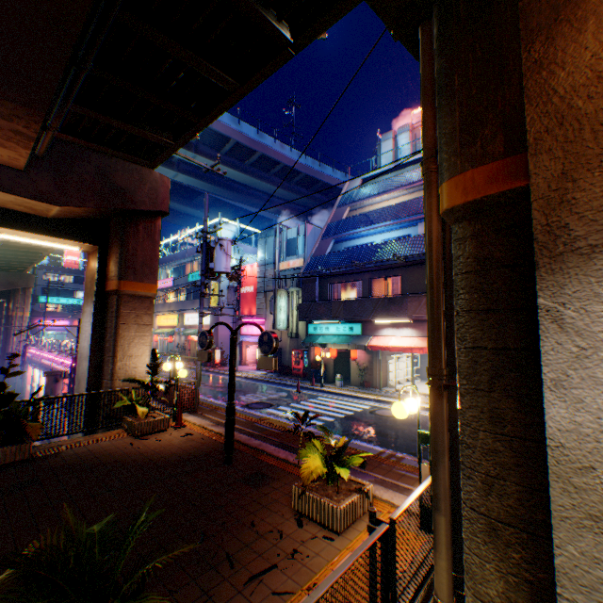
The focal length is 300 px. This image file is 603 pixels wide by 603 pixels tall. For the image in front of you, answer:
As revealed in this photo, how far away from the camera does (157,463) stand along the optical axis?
23.8 feet

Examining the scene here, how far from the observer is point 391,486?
20.8ft

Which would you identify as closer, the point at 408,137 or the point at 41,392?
the point at 408,137

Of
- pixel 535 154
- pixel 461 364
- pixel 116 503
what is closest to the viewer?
pixel 535 154

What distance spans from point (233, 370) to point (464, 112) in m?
6.66

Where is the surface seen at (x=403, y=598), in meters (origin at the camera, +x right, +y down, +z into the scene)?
(1.17, 3.41, 3.46)

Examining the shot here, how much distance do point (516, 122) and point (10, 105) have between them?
349 inches

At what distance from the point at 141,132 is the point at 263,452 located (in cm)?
988

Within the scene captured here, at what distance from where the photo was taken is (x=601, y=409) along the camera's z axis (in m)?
2.17

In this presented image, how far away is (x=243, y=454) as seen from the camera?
784 cm

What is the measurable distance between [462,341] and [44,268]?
7632 cm

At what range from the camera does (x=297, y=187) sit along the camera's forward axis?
43.8 meters

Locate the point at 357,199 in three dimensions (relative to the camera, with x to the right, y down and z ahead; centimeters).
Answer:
(442, -806, 2378)

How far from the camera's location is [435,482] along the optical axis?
11.5 ft

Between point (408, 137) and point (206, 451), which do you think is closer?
point (206, 451)

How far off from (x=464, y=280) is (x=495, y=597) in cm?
301

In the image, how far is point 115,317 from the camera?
34.9 ft

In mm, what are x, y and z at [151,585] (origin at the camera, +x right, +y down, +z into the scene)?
(-1878, 3550, 3768)

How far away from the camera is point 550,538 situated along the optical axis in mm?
2570

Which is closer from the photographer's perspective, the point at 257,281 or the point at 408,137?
the point at 408,137

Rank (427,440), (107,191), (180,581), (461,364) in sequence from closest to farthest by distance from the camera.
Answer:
(461,364)
(180,581)
(427,440)
(107,191)

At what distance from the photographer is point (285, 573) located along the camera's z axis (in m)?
3.99

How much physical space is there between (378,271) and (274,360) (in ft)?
44.9
